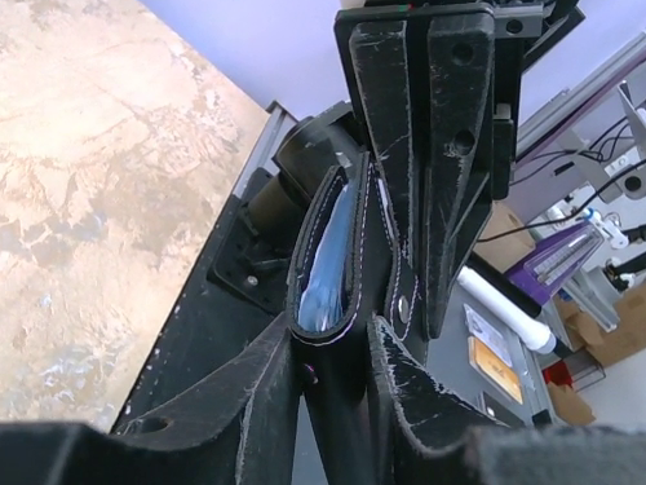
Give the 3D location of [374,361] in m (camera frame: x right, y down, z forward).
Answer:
(0.011, 0.025, 0.106)

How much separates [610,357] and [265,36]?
256.8cm

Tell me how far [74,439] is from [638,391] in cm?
288.3

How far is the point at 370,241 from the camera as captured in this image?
14.6cm

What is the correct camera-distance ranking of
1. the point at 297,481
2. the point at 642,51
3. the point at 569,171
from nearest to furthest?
the point at 297,481 → the point at 642,51 → the point at 569,171

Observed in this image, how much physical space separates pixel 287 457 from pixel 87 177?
1.127ft

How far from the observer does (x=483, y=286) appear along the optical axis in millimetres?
789

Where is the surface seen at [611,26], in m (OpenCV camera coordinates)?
(0.378, -0.283, 0.627)

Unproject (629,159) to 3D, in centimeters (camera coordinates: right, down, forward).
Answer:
(50.9, -13.7, 79.5)

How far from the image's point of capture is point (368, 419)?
139mm

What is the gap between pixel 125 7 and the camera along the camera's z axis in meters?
0.614

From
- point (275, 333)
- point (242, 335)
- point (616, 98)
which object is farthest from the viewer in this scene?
point (616, 98)

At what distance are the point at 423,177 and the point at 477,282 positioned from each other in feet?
2.055

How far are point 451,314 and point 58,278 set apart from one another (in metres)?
0.517

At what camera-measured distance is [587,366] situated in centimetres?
257.1

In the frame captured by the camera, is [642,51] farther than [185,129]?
Yes

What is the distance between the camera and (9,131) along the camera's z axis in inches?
14.91

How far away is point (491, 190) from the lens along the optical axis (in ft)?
0.760

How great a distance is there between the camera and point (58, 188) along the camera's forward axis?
14.84 inches

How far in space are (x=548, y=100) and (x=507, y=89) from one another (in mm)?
551

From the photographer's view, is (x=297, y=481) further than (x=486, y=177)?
Yes

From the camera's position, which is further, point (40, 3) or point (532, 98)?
point (532, 98)

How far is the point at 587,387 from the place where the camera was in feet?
8.326
